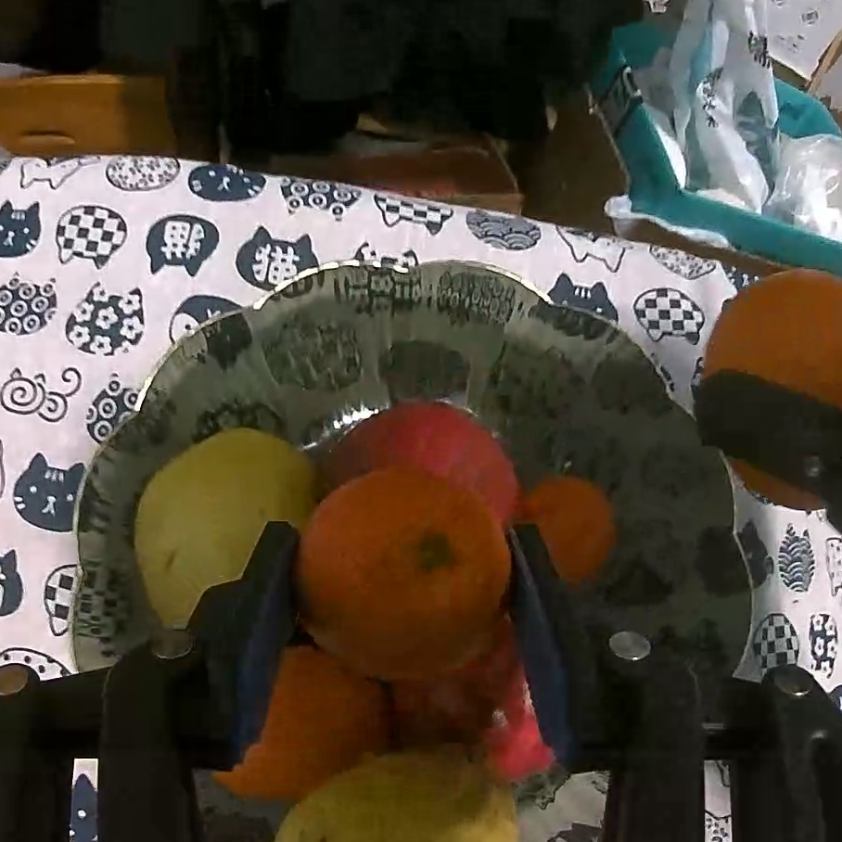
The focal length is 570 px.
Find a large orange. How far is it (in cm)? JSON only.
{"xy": [405, 560], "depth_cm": 9.5}
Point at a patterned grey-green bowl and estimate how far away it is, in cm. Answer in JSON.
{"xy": [344, 343], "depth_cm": 26.1}
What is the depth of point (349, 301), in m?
0.263
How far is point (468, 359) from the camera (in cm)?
26.5
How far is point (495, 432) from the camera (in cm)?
25.5
